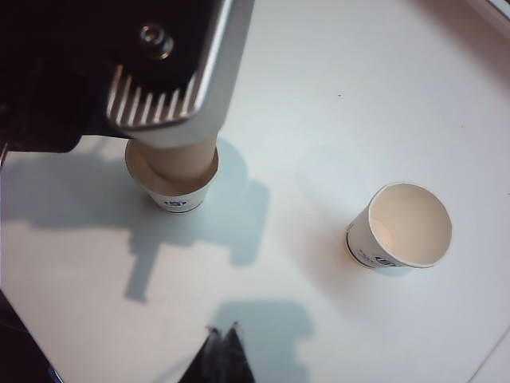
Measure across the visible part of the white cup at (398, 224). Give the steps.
True span: about 7.0 cm
Edges: (398, 183), (398, 266)
Span in the image = 266 - 183 = 83 px
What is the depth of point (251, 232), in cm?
36.7
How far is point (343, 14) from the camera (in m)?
0.48
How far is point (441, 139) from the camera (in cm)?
44.0
